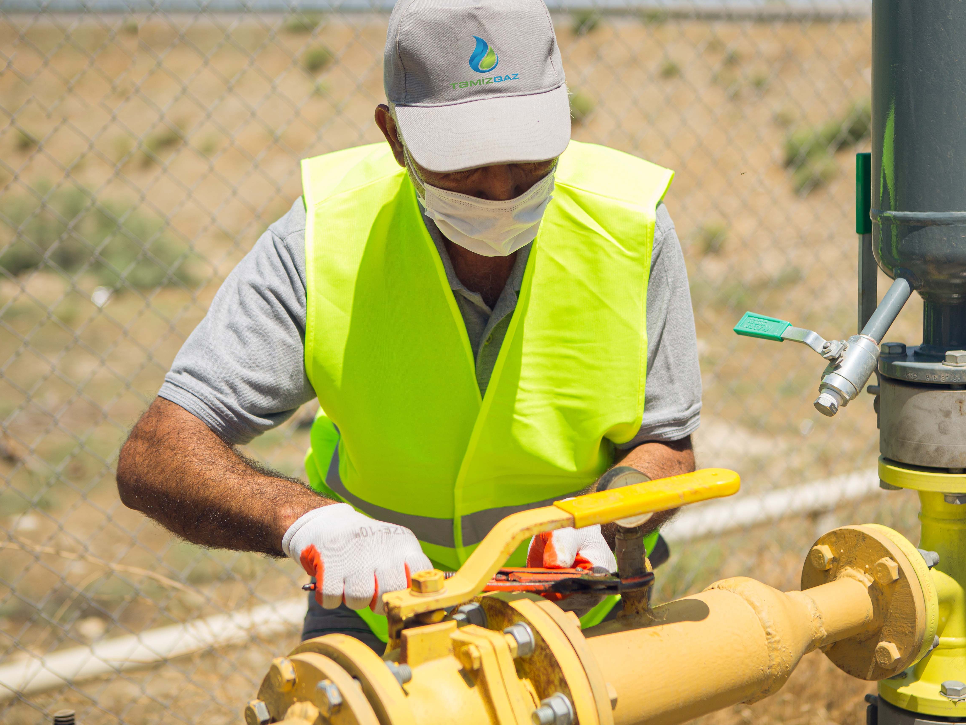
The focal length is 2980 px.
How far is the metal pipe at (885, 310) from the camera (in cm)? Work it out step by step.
Opposite edges: (907, 280), (869, 337)
Actual size ≈ 5.9 cm
Size in the image = sqrt((907 - 869)^2 + (337 - 280)^2) = 69 px
Distance = focal length * actual size / size in the image = 2980 * 5.9 / 69 = 254.8 cm
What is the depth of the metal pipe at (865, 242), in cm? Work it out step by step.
Opposite edges: (865, 152), (867, 320)
Actual size ≈ 14.9 cm
Size in the image = sqrt((867 - 865)^2 + (320 - 152)^2) = 168 px
Distance = focal length * actual size / size in the image = 2980 * 14.9 / 168 = 264.3 cm
